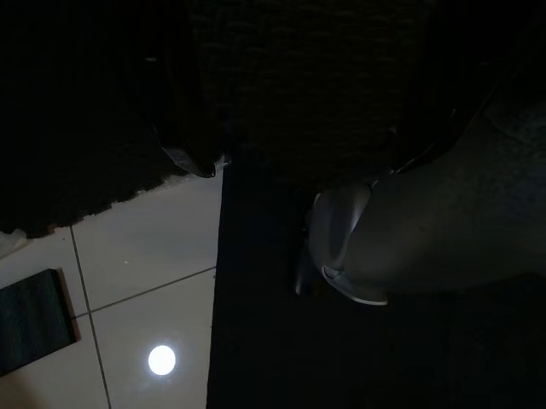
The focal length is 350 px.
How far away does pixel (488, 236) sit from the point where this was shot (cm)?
It's 14.6cm away.
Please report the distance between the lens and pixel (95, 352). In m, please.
It's about 0.564m away.
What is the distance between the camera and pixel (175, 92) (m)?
I'd say 0.076m.
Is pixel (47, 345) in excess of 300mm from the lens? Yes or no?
yes
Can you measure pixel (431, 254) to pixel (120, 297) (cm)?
Straight line: 55.4cm.
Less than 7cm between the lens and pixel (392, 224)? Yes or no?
no
